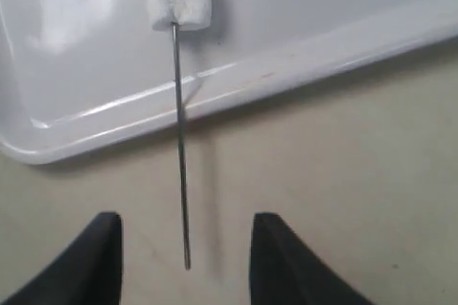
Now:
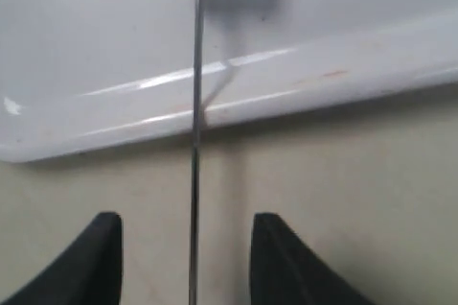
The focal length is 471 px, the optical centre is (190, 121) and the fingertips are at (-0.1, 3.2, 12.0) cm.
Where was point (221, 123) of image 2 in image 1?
[198, 115]
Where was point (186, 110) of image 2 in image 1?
[171, 110]
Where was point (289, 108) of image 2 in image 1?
[243, 100]
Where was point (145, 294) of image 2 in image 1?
[148, 255]
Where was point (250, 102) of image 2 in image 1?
[216, 99]
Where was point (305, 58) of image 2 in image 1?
[250, 66]
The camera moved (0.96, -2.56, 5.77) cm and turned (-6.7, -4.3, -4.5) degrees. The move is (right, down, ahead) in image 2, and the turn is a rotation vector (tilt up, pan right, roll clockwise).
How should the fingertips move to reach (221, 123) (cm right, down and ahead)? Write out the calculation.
Match in image 1: (198, 115)
Lens distortion: small
Corrected for the turn = (198, 115) rotated by (6.7, 4.3, 4.5) degrees = (236, 62)
Disparity in y = 62 - 123 = -61 px
Pixels from centre = 62 - 121 = -59 px
Depth = (focal length * move down - pixels from centre * move ahead) / disparity = (471 * (-2.56) - (-59) * 5.77) / (-61) = (-1205.76 - (-340.43)) / (-61) = -865.33 / (-61) = 14.2 cm
Right of the camera = (x - centre x) * depth / focal length = (221 - 190) * 14.2 / 471 = 0.9 cm
Down from the camera = (y - centre y) * depth / focal length = (123 - 121) * 14.2 / 471 = 0.1 cm
From the fingertips = (right, down, depth) - fingertips = (0.9, 0.1, 14.2) - (-0.1, 3.2, 12.0) = (1.0, -3.1, 2.2) cm
Would the fingertips close on that exact spot? no
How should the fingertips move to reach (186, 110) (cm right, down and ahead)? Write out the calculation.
Match in image 1: (171, 110)
Lens distortion: small
Corrected for the turn = (171, 110) rotated by (6.7, 4.3, 4.5) degrees = (209, 54)
Disparity in y = 54 - 110 = -56 px
Pixels from centre = 54 - 121 = -67 px
Depth = (focal length * move down - pixels from centre * move ahead) / disparity = (471 * (-2.56) - (-67) * 5.77) / (-56) = (-1205.76 - (-386.59)) / (-56) = -819.17 / (-56) = 14.6 cm
Right of the camera = (x - centre x) * depth / focal length = (186 - 190) * 14.6 / 471 = -0.1 cm
Down from the camera = (y - centre y) * depth / focal length = (110 - 121) * 14.6 / 471 = -0.3 cm
From the fingertips = (right, down, depth) - fingertips = (-0.1, -0.3, 14.6) - (-0.1, 3.2, 12.0) = (0.0, -3.5, 2.6) cm
Would the fingertips close on that exact spot? no
